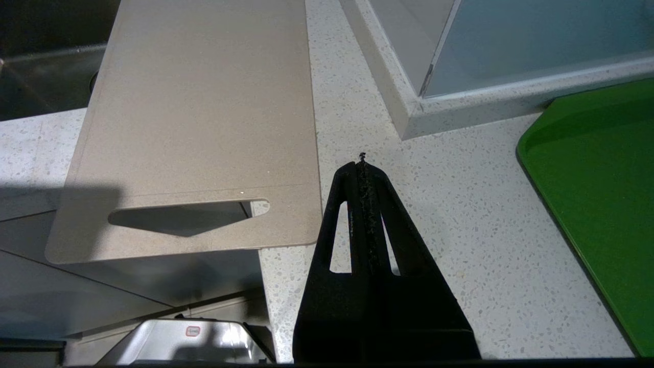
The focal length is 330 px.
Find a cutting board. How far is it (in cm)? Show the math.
Pixel: (204, 112)
Edges: (80, 133), (313, 114)
Size in the image = sqrt((313 - 80)**2 + (133 - 114)**2) = 234 px
Actual size ~ 26.4 cm
Distance = focal length * actual size / size in the image = 330 * 26.4 / 234 = 37.2 cm
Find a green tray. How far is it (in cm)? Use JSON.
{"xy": [603, 194], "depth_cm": 33.0}
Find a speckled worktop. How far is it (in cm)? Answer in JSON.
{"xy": [459, 230], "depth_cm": 31.6}
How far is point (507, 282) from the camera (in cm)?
29.4
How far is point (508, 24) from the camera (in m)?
0.27
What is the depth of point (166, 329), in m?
0.75
